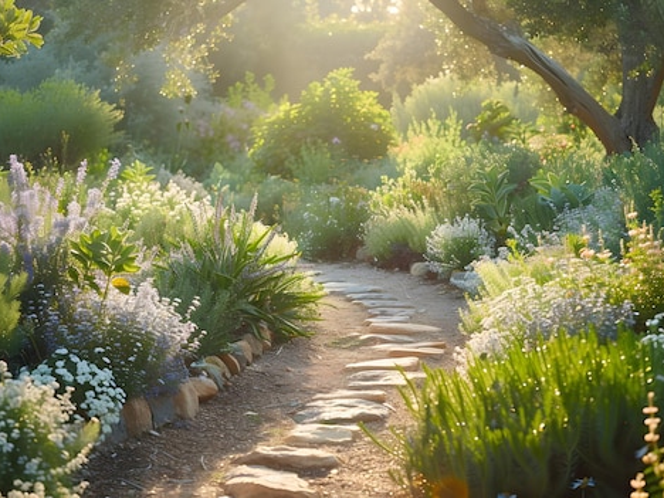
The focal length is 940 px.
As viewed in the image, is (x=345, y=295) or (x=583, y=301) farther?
(x=345, y=295)

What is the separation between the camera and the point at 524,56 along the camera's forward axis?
10.9 m

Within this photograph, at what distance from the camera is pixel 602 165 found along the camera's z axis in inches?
384

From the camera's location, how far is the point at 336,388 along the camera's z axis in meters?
5.79

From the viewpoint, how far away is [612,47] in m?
11.5

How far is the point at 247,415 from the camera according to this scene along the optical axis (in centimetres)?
529

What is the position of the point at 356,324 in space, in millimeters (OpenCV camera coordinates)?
(203, 614, 7709)

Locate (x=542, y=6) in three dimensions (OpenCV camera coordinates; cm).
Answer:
(216, -249, 965)

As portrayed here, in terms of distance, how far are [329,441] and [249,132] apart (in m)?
14.6

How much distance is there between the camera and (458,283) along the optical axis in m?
8.85

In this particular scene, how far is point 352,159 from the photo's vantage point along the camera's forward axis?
15.9 meters

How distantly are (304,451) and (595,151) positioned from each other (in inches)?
377

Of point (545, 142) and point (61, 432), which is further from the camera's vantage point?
point (545, 142)

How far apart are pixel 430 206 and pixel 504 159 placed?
41.7 inches

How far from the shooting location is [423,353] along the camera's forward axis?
21.5 ft

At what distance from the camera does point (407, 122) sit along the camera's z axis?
2130 centimetres

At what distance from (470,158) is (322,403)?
7.47 m

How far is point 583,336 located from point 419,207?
7.04 metres

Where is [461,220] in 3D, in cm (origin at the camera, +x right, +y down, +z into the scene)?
(136, -30, 985)

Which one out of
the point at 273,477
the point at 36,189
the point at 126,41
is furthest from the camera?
the point at 126,41

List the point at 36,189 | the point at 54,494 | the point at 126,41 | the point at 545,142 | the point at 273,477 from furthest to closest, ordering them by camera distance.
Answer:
the point at 545,142, the point at 126,41, the point at 36,189, the point at 273,477, the point at 54,494

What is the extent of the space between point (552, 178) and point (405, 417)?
4.30m

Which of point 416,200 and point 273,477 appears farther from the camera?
point 416,200
